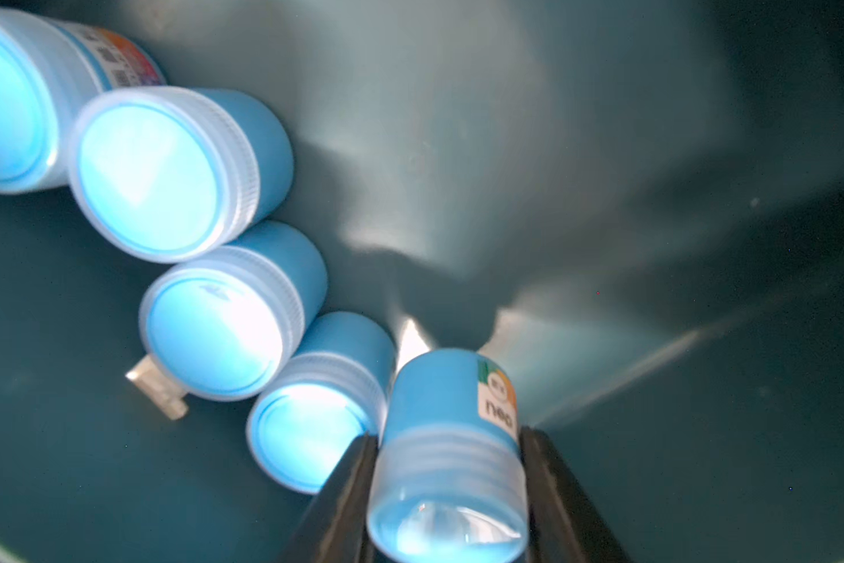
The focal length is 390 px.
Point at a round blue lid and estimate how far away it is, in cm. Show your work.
Position in the image: (147, 179)
Opposite edges: (94, 214), (201, 144)
Size in pixels = √((201 − 94)² + (214 − 144)²) = 128 px
Physical size ≈ 3.2 cm
Depth = focal length × physical size / size in pixels = 390 × 3.2 / 128 = 9.8 cm
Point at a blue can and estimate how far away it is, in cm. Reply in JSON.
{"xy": [450, 502], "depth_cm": 7.7}
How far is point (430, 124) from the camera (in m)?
0.113
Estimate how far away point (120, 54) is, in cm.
10.1
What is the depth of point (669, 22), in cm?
10.2
